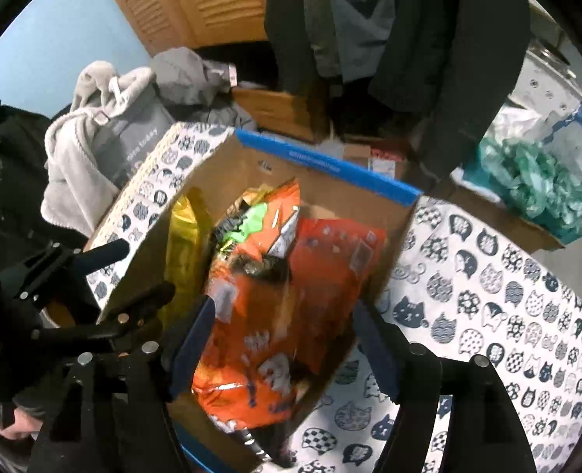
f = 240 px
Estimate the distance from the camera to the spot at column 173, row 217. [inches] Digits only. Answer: 7.9
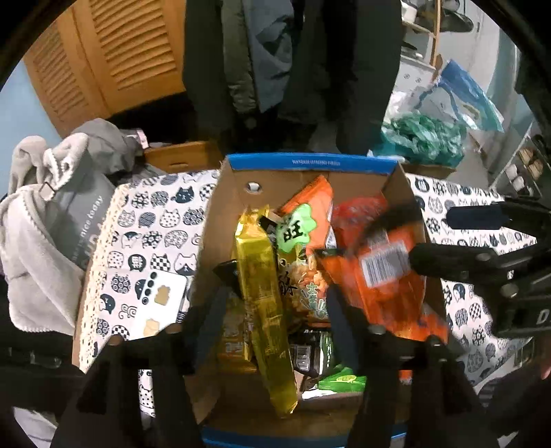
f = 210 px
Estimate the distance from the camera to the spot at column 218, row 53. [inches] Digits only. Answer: 13.4
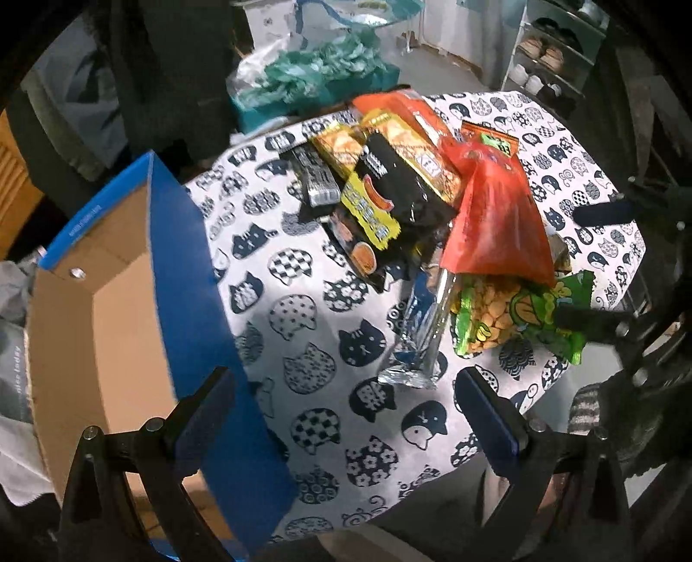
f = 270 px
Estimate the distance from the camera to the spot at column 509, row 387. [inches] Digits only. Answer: 7.1
